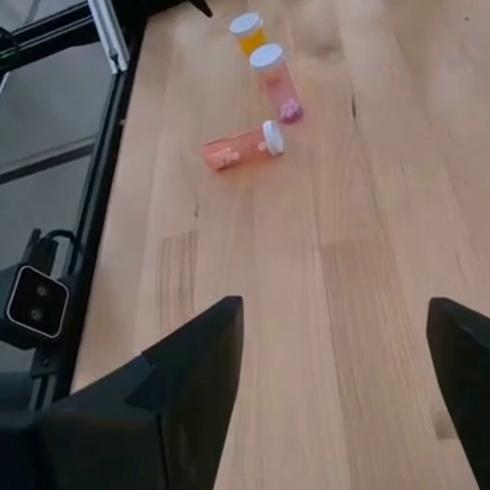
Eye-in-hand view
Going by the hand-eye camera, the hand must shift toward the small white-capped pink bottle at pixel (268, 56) up.
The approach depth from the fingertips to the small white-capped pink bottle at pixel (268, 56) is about 27.1 cm.
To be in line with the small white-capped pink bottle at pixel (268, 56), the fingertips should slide 3.4 cm left.
